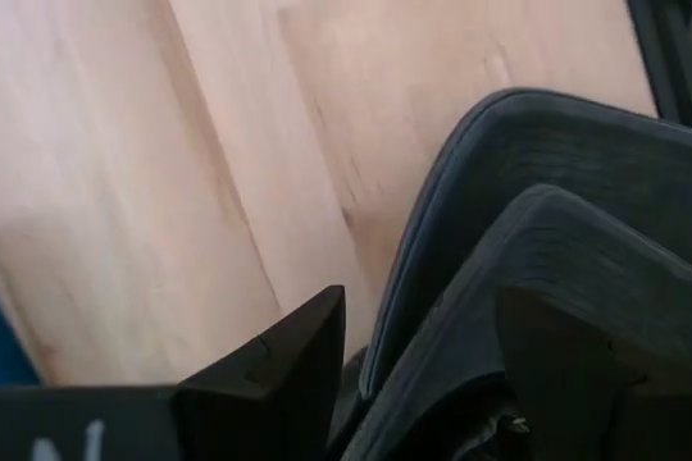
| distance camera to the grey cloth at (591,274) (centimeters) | 19 |
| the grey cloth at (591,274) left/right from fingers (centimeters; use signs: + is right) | 8 |
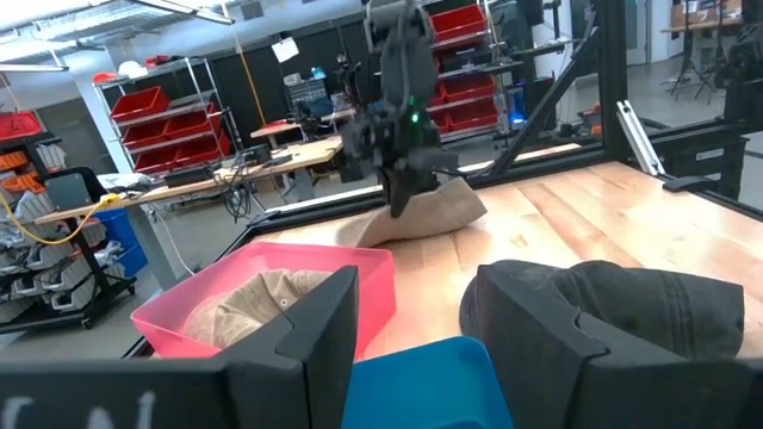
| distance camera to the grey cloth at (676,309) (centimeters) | 28 |
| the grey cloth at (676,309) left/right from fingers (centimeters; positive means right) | 20 |
